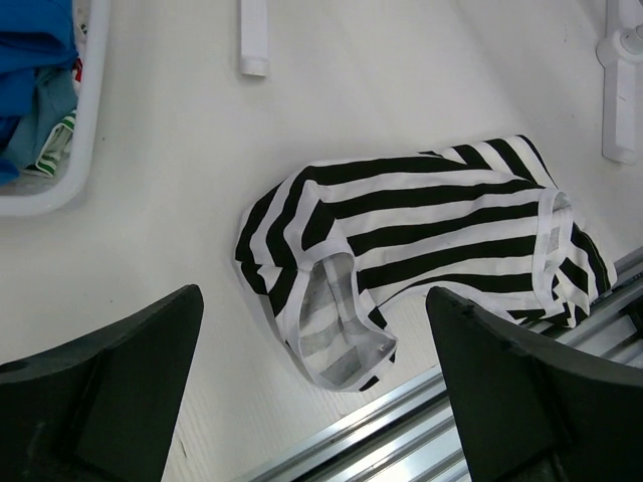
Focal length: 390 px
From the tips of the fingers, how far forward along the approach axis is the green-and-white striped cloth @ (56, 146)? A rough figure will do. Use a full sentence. The forward distance from the fingertips along the gripper's pointing direction to the green-and-white striped cloth @ (56, 146) is 21 centimetres.
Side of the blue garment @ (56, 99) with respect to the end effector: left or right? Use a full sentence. The lateral correction needed for the blue garment @ (56, 99) is to the left.
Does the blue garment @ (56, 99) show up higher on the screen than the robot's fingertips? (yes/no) Yes.
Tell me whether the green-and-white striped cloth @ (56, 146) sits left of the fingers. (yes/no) Yes.
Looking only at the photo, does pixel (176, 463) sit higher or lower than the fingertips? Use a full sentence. Pixel (176, 463) is lower in the photo.
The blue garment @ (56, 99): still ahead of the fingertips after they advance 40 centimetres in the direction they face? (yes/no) No.
